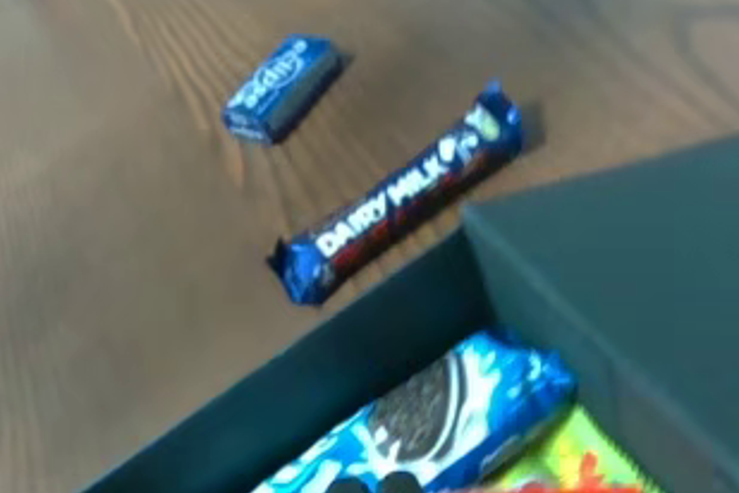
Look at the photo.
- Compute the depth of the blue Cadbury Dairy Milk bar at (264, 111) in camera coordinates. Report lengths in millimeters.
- 464 mm
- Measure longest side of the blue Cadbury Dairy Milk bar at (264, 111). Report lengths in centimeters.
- 8.1 cm
